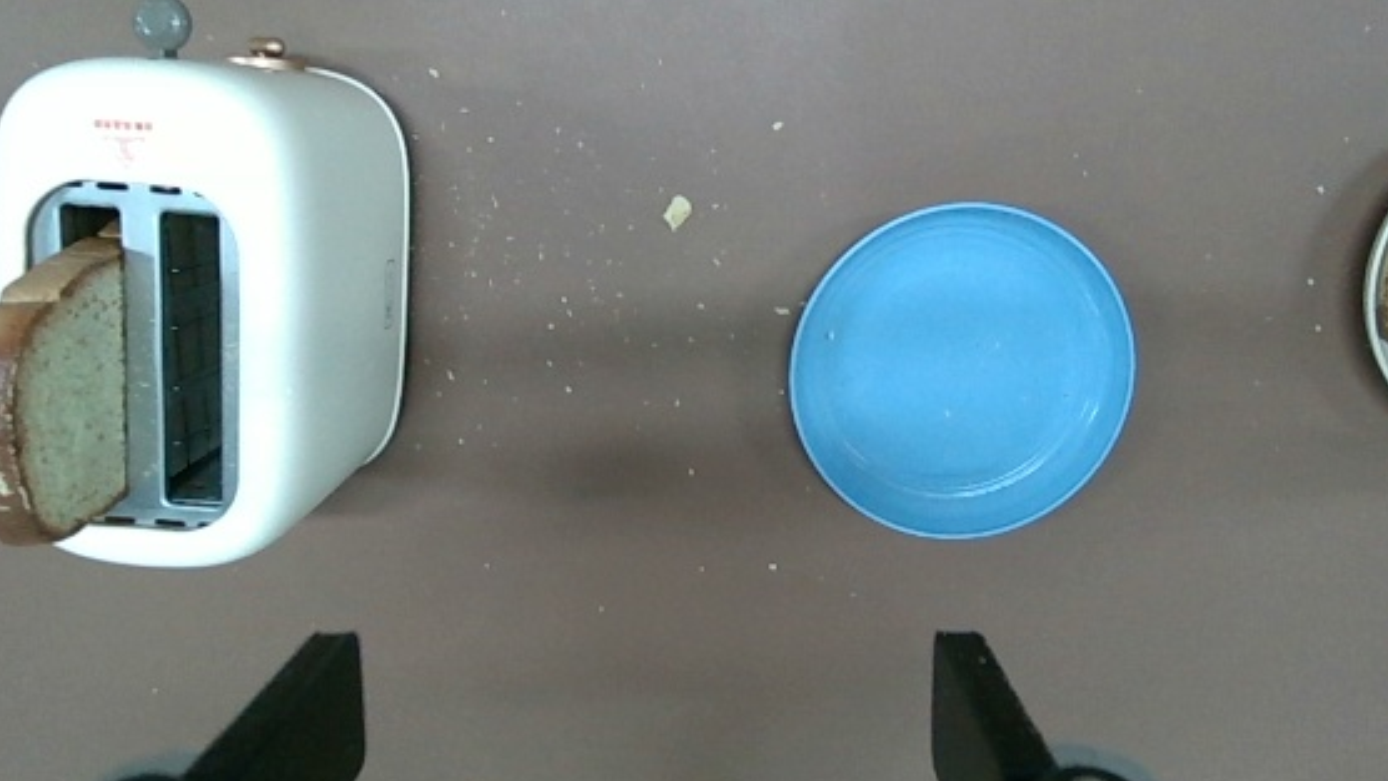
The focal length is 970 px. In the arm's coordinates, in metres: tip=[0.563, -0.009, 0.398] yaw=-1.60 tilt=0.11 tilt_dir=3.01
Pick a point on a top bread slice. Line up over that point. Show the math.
Top bread slice: at (41, 375)
Spot straight below the gripper: (701, 259)
Offset right in the image ~ -0.238 m
Offset up in the image ~ -0.001 m
Image right, in the arm's axes = (cos(yaw), sin(yaw)) = (cos(-1.60), sin(-1.60)) = (-0.029, -1.000)
Image up, in the arm's axes = (-sin(yaw), cos(yaw)) = (1.000, -0.029)
Move = offset right * image right + offset up * image up = -0.238 * (-0.029, -1.000) + (-0.001) * (1.000, -0.029) = (0.006, 0.238) m
Goal = tip + move = (0.563, -0.009) + (0.006, 0.238) = (0.569, 0.229) m
Distance to move = sqrt(0.006**2 + 0.238**2) = 0.238 m
Lined up before the move (within 0.02 m)? 0.238 >= 0.02, so no
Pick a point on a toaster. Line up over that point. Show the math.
Toaster: at (250, 175)
Spot straight below the gripper: (701, 259)
Offset right in the image ~ -0.181 m
Offset up in the image ~ 0.066 m
Image right, in the arm's axes = (cos(yaw), sin(yaw)) = (cos(-1.60), sin(-1.60)) = (-0.029, -1.000)
Image up, in the arm's axes = (-sin(yaw), cos(yaw)) = (1.000, -0.029)
Move = offset right * image right + offset up * image up = -0.181 * (-0.029, -1.000) + 0.066 * (1.000, -0.029) = (0.071, 0.179) m
Goal = tip + move = (0.563, -0.009) + (0.071, 0.179) = (0.634, 0.170) m
Distance to move = sqrt(0.071**2 + 0.179**2) = 0.193 m
Lined up before the move (within 0.02 m)? 0.193 >= 0.02, so no
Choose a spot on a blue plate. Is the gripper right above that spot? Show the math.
Blue plate: at (962, 378)
Spot straight below the gripper: (701, 259)
Offset right in the image ~ 0.151 m
Offset up in the image ~ -0.073 m
Image right, in the arm's axes = (cos(yaw), sin(yaw)) = (cos(-1.60), sin(-1.60)) = (-0.029, -1.000)
Image up, in the arm's axes = (-sin(yaw), cos(yaw)) = (1.000, -0.029)
Move = offset right * image right + offset up * image up = 0.151 * (-0.029, -1.000) + (-0.073) * (1.000, -0.029) = (-0.077, -0.149) m
Goal = tip + move = (0.563, -0.009) + (-0.077, -0.149) = (0.486, -0.158) m
Distance to move = sqrt((-0.077)**2 + (-0.149)**2) = 0.168 m
Lined up (within 0.02 m)? 0.168 >= 0.02, so no
